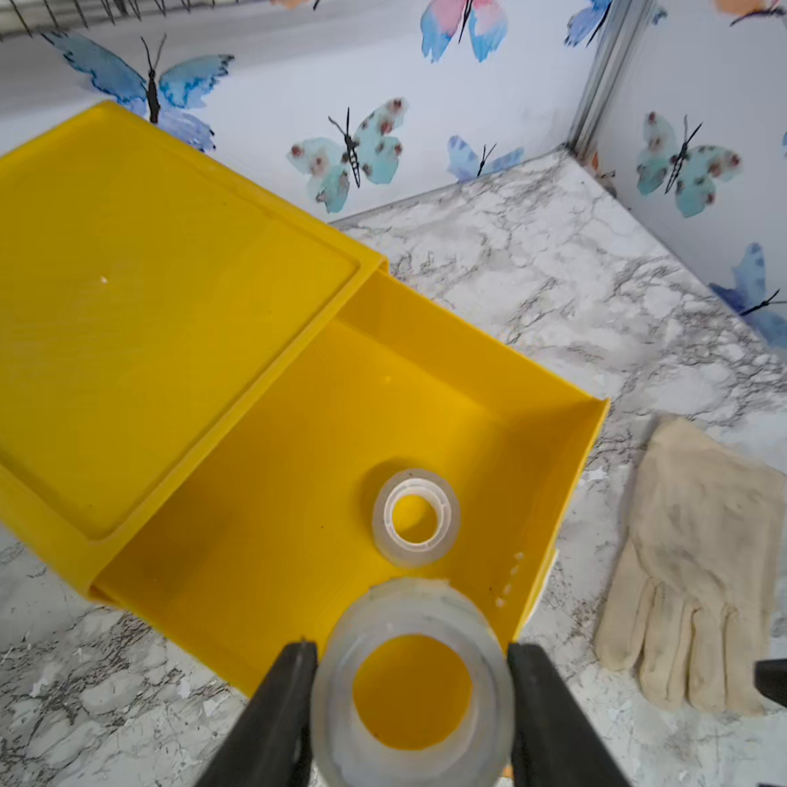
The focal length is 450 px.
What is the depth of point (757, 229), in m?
0.565
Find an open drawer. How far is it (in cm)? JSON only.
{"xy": [301, 431], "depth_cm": 25.8}
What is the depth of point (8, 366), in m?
0.186
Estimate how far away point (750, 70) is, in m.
0.514
